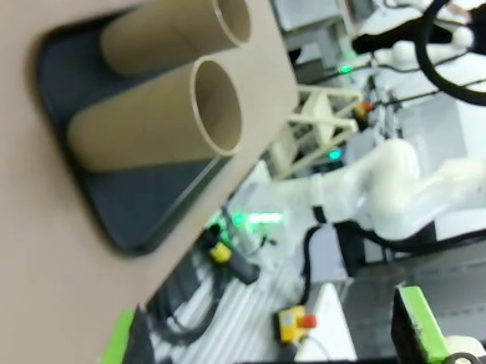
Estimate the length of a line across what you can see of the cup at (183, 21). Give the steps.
Actual size ≈ 16.8 cm
Edge pixels: (101, 48), (245, 2)
Apparent size = sqrt((245 - 101)^2 + (48 - 2)^2) = 151 px
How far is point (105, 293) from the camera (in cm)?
43.4
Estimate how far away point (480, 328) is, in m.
3.000
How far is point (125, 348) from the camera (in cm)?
10.5
